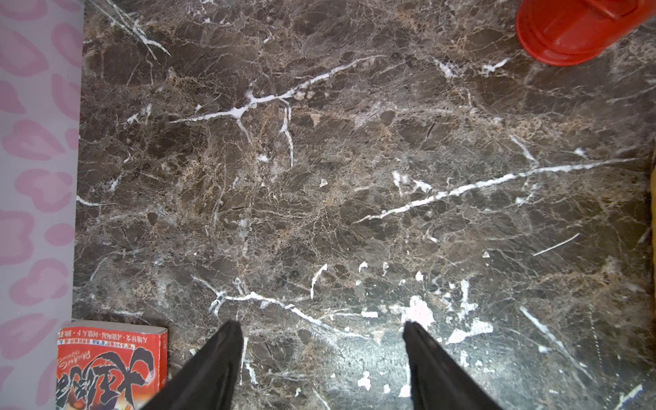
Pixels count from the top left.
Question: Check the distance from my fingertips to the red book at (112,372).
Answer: 36.2 centimeters

